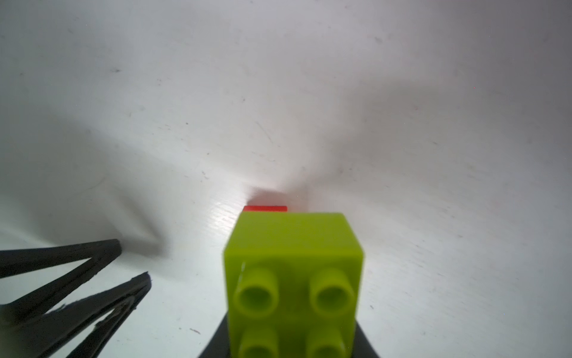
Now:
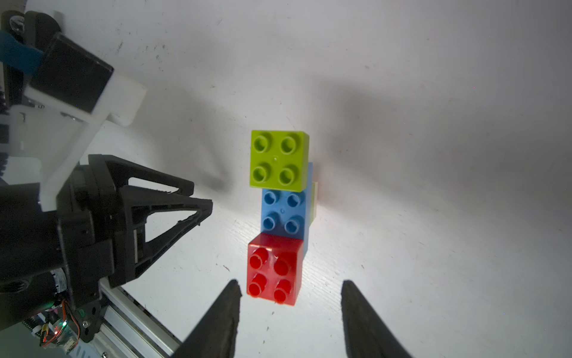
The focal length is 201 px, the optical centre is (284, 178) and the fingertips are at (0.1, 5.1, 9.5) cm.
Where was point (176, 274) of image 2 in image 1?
[123, 346]
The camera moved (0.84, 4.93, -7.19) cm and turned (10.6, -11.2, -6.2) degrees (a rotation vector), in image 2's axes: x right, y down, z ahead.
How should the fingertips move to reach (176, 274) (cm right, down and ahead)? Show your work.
In image 1: (123, 346)
Lens distortion: small
With the camera's turn undone = (123, 346) rotated by (-10.6, 11.2, 6.2) degrees = (140, 370)
Shift in y = 370 - 274 = 96 px
Pixels from centre = 370 - 178 = 192 px
Depth = (focal length * move down - pixels from centre * move ahead) / shift = (201 * 4.93 - 192 * (-7.19)) / 96 = (990.93 - (-1380.48)) / 96 = 2371.41 / 96 = 24.7 cm
Right of the camera: about -13.4 cm
Down from the camera: about 11.0 cm
From the fingertips = (right, down, depth) - fingertips = (-13.4, 11.0, 24.7) - (0.1, 5.1, 9.5) = (-13.5, 5.9, 15.2) cm
Between the fingers? no
